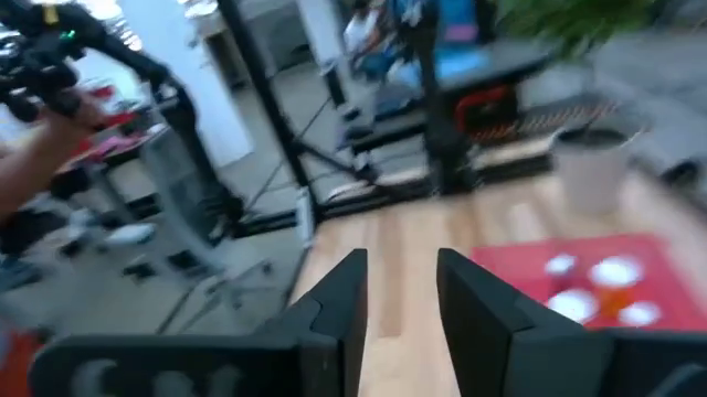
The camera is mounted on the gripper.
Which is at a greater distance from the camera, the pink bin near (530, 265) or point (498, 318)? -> the pink bin near (530, 265)
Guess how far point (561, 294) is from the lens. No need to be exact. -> approximately 463 mm
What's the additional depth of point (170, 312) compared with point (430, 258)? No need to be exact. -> approximately 1305 mm
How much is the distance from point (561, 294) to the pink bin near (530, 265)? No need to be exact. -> approximately 137 mm
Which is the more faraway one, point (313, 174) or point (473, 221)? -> point (313, 174)
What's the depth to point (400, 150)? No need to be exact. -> approximately 1339 mm
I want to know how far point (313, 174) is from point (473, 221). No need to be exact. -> approximately 430 mm
